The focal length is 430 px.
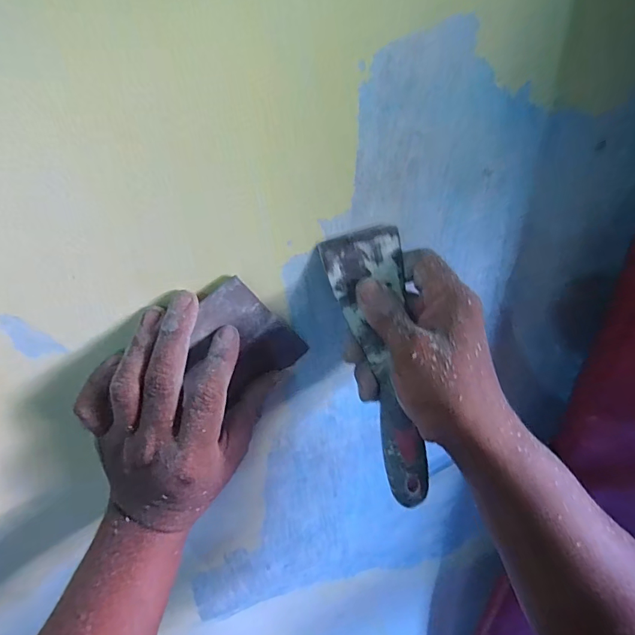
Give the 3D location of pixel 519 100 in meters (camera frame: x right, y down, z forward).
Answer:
(0.144, -0.154, 0.303)

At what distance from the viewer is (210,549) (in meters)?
0.451

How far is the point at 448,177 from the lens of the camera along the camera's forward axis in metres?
0.316

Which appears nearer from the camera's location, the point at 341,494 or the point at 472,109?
the point at 472,109

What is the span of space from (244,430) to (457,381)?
16.9 cm

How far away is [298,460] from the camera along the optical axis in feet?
1.420

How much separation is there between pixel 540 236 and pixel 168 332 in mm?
338

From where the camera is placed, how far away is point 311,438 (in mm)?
422

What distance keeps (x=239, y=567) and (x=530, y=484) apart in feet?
1.254

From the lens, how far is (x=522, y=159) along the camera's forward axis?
335 mm

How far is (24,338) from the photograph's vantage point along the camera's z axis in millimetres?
271

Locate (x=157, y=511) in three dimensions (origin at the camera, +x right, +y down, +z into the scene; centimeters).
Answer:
(-11.5, 13.9, 30.5)

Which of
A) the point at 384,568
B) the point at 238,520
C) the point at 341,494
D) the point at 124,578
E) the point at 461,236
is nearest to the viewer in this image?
the point at 124,578

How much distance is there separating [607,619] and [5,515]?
0.441m

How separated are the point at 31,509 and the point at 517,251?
0.476 m

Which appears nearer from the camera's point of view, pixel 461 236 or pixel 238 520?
pixel 461 236

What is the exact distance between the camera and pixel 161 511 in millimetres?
305

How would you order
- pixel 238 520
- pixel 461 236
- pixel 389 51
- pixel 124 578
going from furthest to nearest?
pixel 238 520, pixel 461 236, pixel 124 578, pixel 389 51

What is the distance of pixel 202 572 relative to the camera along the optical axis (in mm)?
485

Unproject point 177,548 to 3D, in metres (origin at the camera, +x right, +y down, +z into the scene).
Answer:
(-0.103, 0.170, 0.313)

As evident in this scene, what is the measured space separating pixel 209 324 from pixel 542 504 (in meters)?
0.244

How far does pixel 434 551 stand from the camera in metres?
0.701

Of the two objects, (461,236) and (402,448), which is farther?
(461,236)
